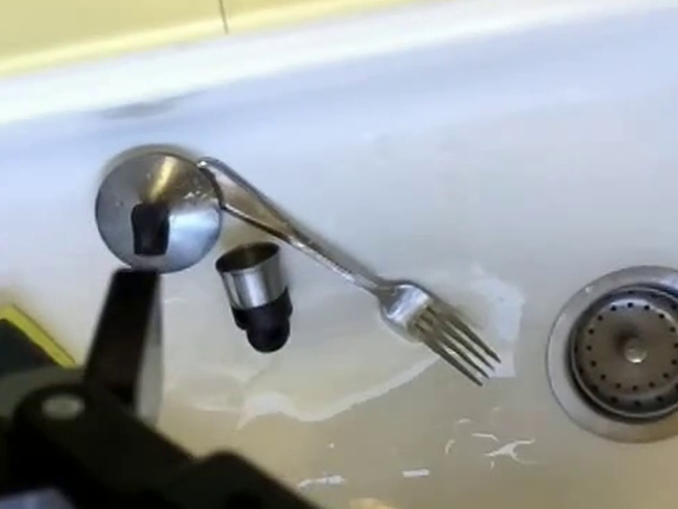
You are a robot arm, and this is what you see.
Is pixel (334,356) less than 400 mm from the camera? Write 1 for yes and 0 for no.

0

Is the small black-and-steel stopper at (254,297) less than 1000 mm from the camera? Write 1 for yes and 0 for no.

1

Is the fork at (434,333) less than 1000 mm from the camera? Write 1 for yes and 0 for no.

1

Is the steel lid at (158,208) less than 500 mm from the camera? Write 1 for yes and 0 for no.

0

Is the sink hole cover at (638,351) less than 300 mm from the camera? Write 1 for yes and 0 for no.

0

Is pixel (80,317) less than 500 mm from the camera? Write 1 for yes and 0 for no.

0

